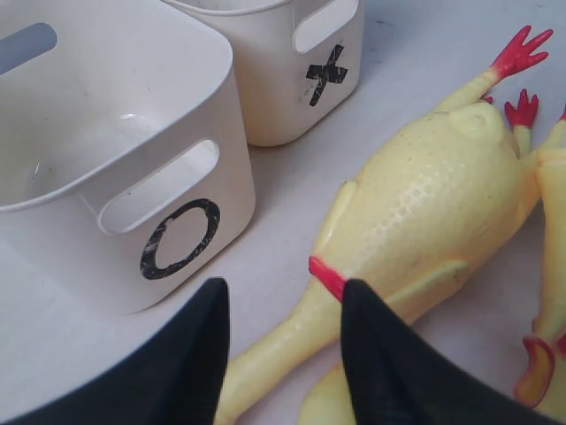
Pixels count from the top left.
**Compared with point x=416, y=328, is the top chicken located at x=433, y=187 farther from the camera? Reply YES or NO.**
NO

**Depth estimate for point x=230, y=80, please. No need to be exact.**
25 centimeters

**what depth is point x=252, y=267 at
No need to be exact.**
33 centimeters

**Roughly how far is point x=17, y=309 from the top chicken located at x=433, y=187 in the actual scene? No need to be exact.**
32 centimeters

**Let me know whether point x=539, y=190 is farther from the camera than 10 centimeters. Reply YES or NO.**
YES

